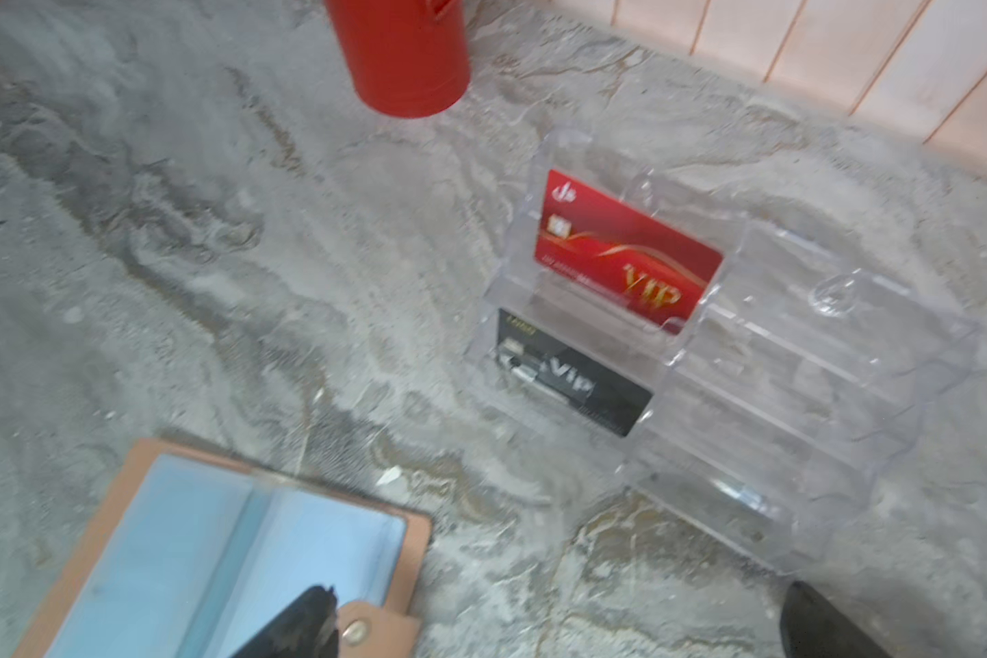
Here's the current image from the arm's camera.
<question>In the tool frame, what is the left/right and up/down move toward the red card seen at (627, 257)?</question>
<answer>right 1.2 in / up 1.0 in</answer>
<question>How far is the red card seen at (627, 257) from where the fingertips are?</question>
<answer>6.4 in</answer>
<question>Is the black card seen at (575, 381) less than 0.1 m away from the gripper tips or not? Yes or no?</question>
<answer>no</answer>
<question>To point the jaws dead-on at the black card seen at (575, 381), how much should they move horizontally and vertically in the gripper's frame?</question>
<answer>right 0.2 in / down 1.4 in</answer>
